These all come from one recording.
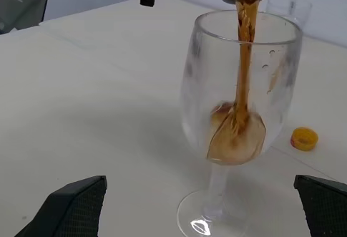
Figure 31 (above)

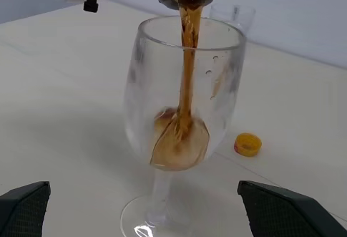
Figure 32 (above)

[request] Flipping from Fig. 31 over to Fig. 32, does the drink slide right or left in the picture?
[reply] Left
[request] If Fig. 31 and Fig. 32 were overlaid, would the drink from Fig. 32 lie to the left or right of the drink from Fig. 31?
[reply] Left
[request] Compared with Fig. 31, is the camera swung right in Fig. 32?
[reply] Yes
